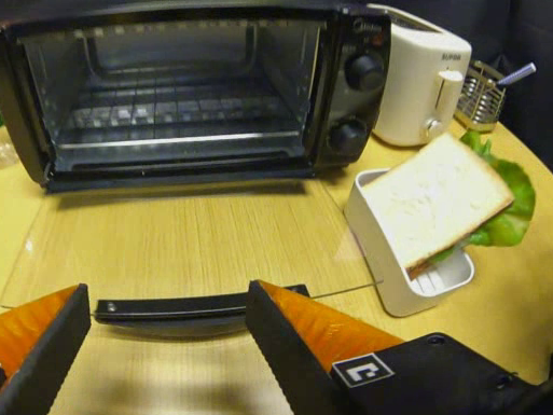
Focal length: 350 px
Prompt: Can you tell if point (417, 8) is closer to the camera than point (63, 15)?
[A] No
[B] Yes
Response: [A] No

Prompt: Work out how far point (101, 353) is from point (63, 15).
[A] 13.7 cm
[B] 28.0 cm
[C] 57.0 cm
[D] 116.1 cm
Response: [B] 28.0 cm

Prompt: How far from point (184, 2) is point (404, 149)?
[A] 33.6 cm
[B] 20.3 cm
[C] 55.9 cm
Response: [A] 33.6 cm

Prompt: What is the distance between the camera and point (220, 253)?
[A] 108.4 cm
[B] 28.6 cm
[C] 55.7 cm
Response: [B] 28.6 cm

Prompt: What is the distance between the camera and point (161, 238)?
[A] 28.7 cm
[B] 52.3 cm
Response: [A] 28.7 cm

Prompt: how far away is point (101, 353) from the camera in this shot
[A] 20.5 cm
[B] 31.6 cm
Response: [A] 20.5 cm

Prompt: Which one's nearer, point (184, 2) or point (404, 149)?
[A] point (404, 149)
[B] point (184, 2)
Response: [B] point (184, 2)

